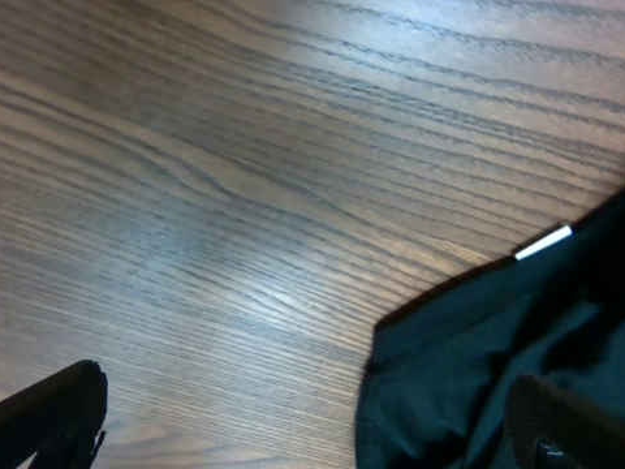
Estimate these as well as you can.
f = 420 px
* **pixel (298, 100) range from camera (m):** 0.158
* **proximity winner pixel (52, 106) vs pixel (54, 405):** pixel (54, 405)
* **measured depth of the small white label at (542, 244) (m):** 0.193
